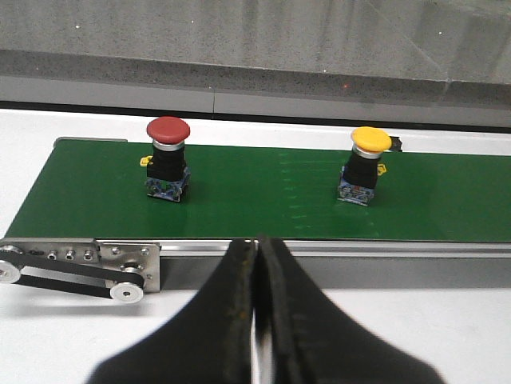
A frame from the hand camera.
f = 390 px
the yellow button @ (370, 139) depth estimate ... 37.0 centimeters
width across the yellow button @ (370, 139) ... 3.7 centimeters
